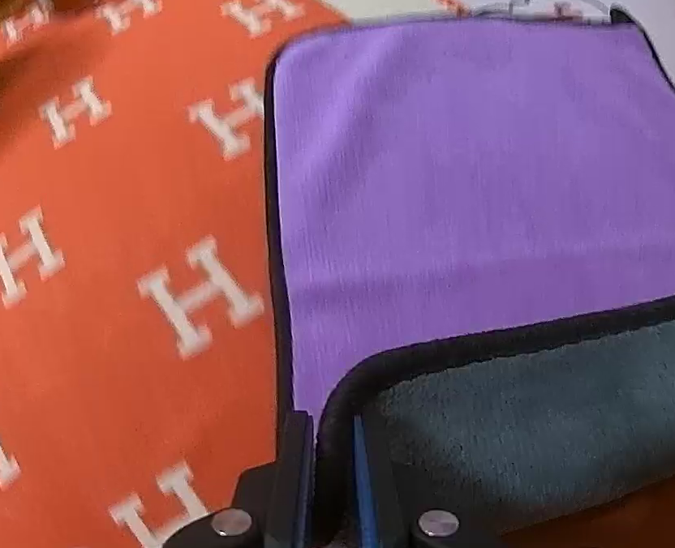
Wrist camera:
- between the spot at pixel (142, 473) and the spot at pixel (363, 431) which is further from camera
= spot at pixel (142, 473)
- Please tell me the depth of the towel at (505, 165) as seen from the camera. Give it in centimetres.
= 24.9
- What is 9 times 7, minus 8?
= It is 55.
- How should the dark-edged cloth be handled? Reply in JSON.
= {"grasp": "pinch the dark edging", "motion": "slow and smooth", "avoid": "catching the cloth underneath"}
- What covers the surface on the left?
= It is covered by an orange cloth with a pattern of white letter H shapes.
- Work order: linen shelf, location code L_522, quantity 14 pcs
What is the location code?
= The location code is L_522.
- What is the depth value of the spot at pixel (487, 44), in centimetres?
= 28.9
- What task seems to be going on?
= The gripper seems to be folding or unfolding a cloth by its edge.
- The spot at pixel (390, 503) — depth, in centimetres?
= 8.0
